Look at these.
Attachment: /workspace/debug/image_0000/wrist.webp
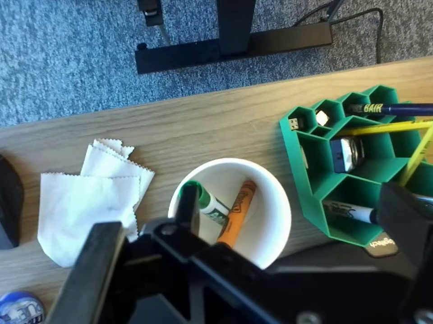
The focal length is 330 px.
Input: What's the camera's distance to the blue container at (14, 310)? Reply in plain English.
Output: Its depth is about 326 mm.
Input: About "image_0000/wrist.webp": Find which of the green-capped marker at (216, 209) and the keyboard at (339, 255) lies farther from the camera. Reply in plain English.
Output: The farther one is the keyboard.
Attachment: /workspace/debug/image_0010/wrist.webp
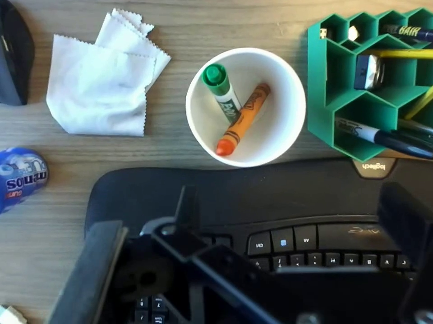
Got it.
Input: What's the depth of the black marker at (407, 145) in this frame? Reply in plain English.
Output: Estimated at 250 mm.
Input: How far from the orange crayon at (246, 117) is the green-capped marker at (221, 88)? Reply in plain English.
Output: approx 50 mm
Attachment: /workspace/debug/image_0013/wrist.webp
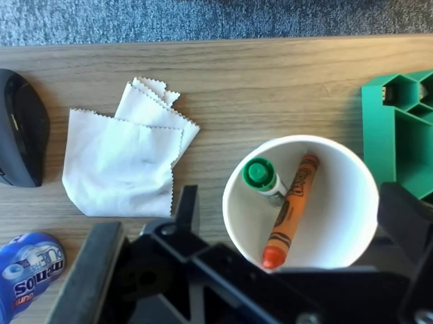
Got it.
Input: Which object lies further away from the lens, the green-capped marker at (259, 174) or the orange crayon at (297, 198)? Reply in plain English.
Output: The orange crayon.
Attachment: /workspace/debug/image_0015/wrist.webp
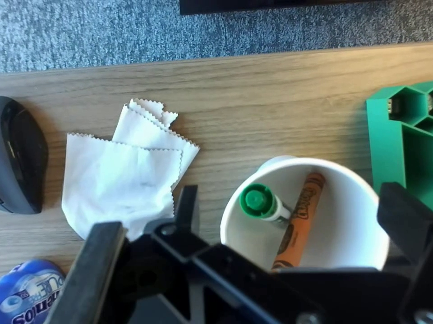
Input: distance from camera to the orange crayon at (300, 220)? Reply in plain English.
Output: The orange crayon at (300, 220) sits about 221 mm away.
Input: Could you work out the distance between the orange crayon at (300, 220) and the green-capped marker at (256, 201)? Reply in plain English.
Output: Somewhere around 67 mm.
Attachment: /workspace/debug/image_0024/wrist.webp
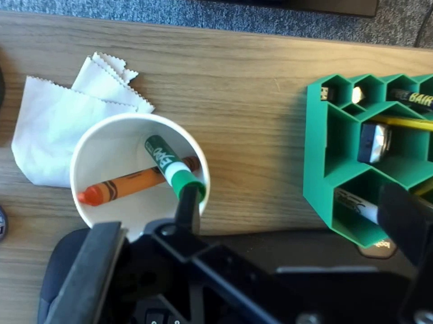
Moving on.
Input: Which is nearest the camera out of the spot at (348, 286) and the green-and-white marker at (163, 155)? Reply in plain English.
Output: Going with the spot at (348, 286).
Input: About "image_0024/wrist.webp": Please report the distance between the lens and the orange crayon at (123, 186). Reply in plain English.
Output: It's roughly 233 mm from the lens.
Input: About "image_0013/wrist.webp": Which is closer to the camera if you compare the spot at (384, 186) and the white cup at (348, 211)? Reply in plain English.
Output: That's the spot at (384, 186).
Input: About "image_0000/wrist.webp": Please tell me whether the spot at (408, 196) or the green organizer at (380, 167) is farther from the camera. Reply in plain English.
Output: Looks like the green organizer at (380, 167).
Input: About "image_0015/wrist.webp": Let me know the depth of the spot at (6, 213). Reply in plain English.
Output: Roughly 327 mm from the viewpoint.
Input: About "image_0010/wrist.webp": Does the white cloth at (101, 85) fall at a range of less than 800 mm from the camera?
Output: yes
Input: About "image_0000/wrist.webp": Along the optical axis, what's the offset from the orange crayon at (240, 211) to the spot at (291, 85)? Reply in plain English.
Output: Just about 56 mm.
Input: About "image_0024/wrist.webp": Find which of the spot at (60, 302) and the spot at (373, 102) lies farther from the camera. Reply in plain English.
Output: The spot at (373, 102) sits farther back.
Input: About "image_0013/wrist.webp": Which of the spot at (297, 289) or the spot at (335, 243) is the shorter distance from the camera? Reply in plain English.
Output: The nearer one is the spot at (297, 289).
